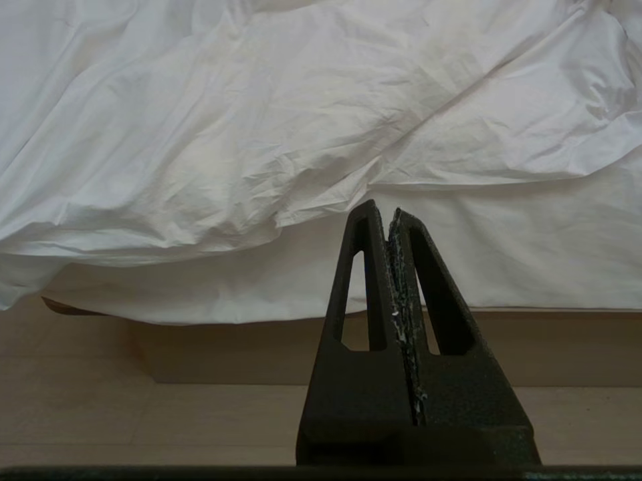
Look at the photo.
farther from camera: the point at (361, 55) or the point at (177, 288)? the point at (177, 288)
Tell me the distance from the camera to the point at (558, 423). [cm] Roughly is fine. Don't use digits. eighty centimetres
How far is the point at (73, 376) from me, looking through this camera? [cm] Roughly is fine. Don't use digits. ninety-one centimetres
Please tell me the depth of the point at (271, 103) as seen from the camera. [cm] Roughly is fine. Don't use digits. forty-nine centimetres
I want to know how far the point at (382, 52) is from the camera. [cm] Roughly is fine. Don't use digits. forty-nine centimetres
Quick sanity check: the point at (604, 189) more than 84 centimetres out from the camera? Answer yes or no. no
